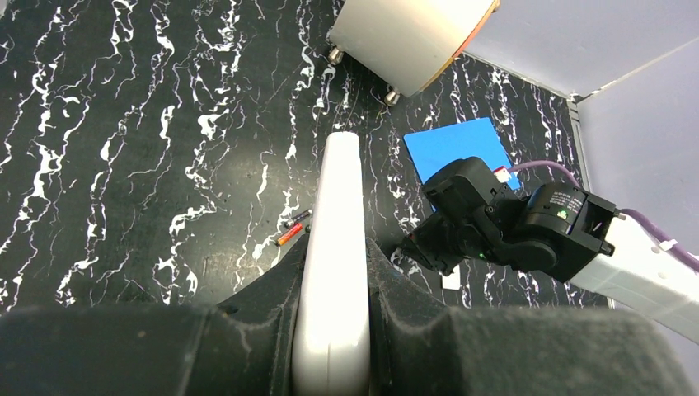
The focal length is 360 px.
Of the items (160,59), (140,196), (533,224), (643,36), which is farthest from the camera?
(643,36)

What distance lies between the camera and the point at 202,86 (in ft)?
1.697

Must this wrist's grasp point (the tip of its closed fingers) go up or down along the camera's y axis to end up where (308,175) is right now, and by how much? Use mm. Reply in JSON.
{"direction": "up", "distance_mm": 58}

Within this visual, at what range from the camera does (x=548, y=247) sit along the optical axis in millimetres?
311

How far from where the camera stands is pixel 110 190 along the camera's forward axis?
1.398 feet

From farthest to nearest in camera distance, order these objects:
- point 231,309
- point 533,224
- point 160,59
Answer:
1. point 160,59
2. point 533,224
3. point 231,309

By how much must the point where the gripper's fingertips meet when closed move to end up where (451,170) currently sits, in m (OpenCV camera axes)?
(0.115, -0.050, 0.223)

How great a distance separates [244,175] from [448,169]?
28.0 centimetres

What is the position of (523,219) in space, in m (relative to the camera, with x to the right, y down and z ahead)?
(0.171, 0.017, 0.337)

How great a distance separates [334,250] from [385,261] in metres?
0.023

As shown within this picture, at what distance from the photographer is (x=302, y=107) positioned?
579 mm

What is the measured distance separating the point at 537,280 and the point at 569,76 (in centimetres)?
55.9

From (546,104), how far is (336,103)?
0.595 m

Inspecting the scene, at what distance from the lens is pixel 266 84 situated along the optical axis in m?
0.564

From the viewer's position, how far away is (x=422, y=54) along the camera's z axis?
20.05 inches

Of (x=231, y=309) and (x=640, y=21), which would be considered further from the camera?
(x=640, y=21)

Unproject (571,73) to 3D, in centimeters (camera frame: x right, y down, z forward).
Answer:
(57.9, -32.3, 89.3)

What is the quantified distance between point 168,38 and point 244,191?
0.840ft

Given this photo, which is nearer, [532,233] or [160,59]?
[532,233]

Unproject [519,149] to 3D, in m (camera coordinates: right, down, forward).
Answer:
(0.391, -0.115, 0.785)

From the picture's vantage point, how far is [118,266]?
1.333 ft

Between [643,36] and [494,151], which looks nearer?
[494,151]

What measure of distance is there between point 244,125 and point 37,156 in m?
0.247

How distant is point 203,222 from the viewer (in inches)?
18.12

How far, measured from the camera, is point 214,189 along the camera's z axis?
1.573 feet

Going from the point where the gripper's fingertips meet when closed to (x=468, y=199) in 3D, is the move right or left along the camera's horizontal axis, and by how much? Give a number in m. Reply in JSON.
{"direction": "right", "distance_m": 0.131}

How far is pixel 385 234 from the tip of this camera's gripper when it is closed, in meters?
0.428
